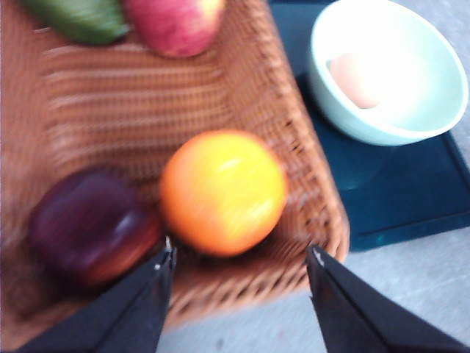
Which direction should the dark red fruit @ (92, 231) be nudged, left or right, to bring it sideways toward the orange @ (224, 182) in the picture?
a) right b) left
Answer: a
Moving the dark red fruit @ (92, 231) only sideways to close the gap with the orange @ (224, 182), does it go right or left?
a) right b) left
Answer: a
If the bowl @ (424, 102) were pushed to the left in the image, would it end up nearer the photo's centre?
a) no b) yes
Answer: b
